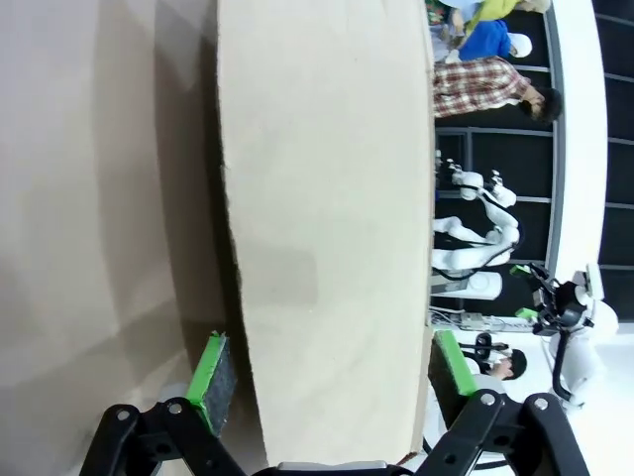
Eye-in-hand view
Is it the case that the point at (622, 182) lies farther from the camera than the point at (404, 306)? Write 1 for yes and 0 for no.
1
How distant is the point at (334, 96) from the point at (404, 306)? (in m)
0.12 metres.
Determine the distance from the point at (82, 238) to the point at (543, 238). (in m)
5.05 metres.
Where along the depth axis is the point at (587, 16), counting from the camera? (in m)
2.71 metres.
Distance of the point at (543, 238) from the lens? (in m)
4.11 metres.
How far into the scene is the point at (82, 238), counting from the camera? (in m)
0.10 metres.
